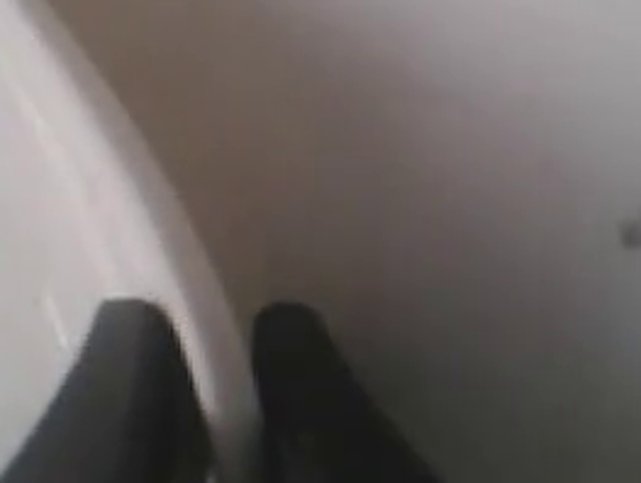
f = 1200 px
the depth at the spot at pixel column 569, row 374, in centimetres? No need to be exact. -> 12
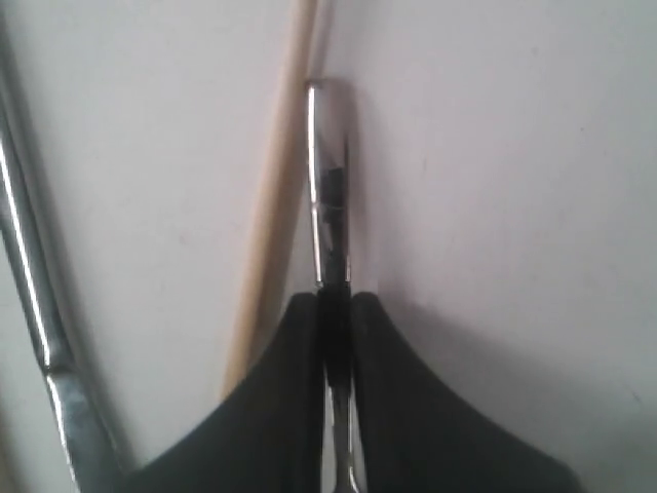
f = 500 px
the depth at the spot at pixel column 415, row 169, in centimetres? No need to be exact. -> 13
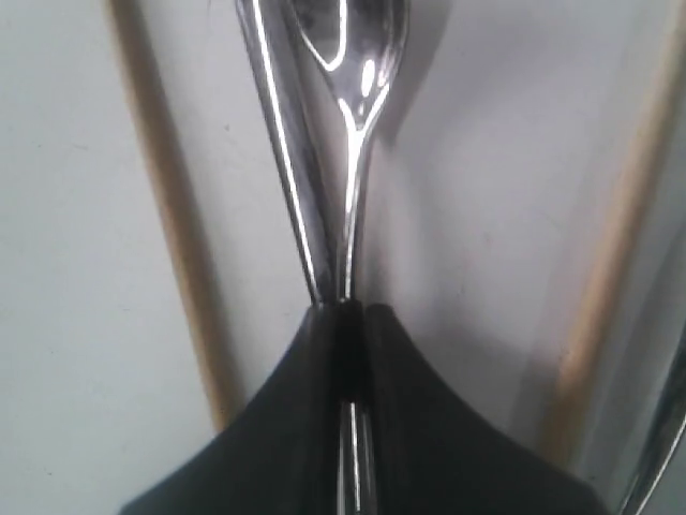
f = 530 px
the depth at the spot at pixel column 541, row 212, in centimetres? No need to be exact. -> 12
